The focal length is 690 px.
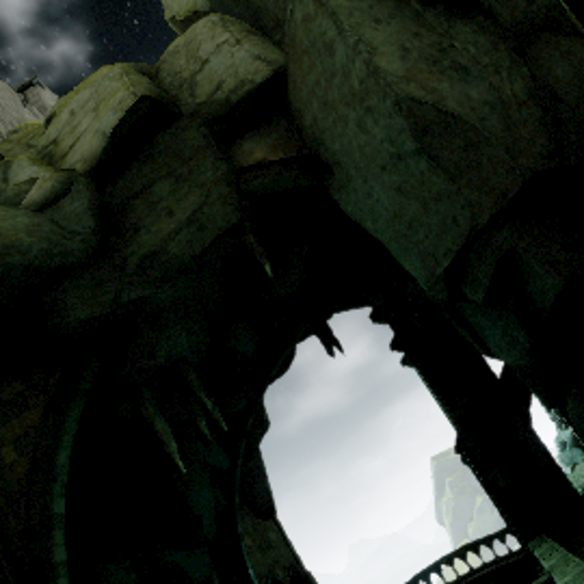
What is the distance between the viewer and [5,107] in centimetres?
2943

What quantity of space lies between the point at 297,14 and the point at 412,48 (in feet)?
9.53

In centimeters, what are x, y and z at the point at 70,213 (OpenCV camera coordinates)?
(-441, -164, 1524)

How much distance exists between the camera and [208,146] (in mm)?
15667

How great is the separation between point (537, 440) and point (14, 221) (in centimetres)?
1897

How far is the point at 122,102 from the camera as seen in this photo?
1499cm

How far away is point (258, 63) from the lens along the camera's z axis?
50.3 ft

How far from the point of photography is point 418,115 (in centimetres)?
1252

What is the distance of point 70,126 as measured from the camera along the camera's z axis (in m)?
16.3

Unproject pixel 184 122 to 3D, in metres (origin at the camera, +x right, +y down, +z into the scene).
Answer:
(-2.18, -3.71, 15.71)

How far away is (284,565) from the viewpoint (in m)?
29.4

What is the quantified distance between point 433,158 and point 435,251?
6.32 feet

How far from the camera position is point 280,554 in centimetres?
2976

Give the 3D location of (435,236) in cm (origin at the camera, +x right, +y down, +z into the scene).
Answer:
(296, -111, 1353)

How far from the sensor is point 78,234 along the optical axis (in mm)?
15104
